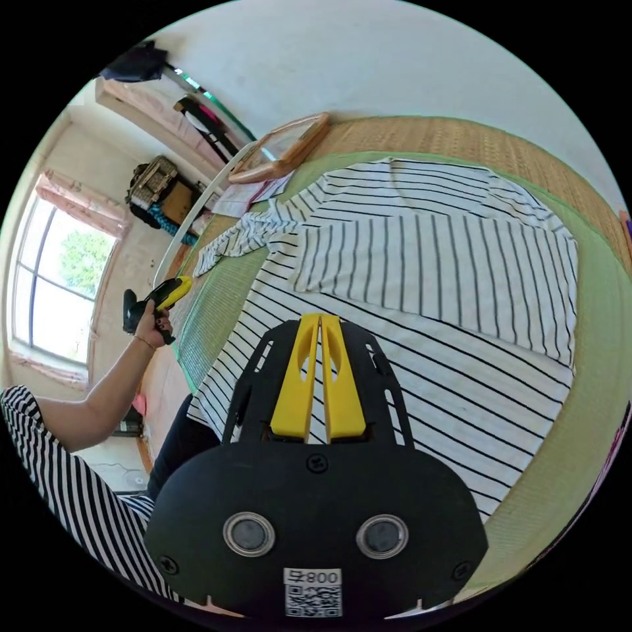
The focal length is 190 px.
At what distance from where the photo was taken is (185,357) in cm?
45.7

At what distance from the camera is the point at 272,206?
1.336 feet

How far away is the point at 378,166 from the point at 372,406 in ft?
1.441

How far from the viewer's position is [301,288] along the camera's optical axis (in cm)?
31.5

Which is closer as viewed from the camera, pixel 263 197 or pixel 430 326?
pixel 430 326

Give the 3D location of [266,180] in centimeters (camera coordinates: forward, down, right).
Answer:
(49.7, -46.4, -17.2)

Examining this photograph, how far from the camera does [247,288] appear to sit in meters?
0.398

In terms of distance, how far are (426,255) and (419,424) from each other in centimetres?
22.6

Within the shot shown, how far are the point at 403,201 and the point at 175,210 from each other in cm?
224.3

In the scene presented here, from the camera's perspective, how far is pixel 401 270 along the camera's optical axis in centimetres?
24.3

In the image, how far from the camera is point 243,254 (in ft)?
1.463

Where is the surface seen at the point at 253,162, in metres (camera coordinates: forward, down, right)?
(0.533, -0.611, -0.251)

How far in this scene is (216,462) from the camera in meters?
0.042

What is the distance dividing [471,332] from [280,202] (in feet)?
1.686

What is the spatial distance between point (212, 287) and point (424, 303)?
520 millimetres

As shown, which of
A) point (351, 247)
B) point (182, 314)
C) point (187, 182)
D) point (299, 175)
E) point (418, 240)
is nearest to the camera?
point (418, 240)

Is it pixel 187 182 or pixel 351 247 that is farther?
pixel 187 182

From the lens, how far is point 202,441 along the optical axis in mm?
328

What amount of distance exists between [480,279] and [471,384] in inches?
5.35

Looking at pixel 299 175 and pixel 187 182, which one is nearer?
pixel 299 175

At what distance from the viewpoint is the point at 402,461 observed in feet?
0.142

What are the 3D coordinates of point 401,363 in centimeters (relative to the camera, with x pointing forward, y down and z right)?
(21.7, 5.3, 10.5)

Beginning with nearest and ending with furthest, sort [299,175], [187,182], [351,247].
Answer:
[351,247] → [299,175] → [187,182]
